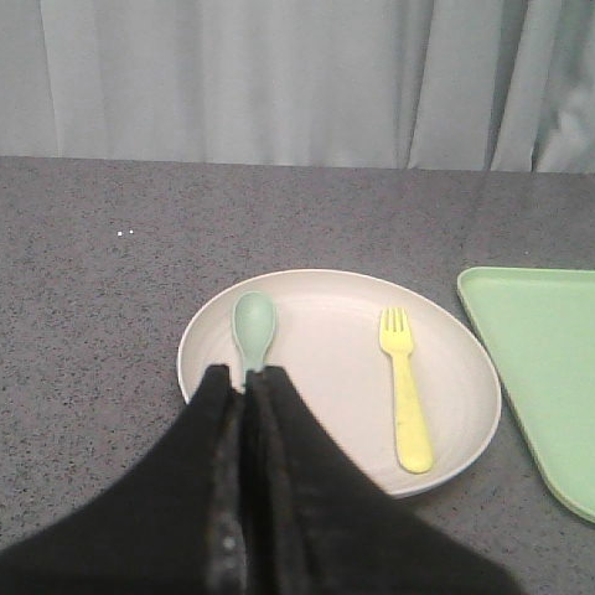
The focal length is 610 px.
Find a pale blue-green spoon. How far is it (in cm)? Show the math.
Position in the image: (254, 321)
Edge pixels: (233, 333), (273, 333)
Apparent span = 273 - 233 = 40 px
True span ≈ 3.1 cm
Depth = focal length × true span / apparent span = 610 × 3.1 / 40 = 47.3 cm
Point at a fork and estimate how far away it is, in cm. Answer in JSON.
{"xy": [414, 446], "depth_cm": 39.3}
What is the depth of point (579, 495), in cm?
37.7
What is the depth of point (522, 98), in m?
0.729
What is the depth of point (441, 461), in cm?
38.8
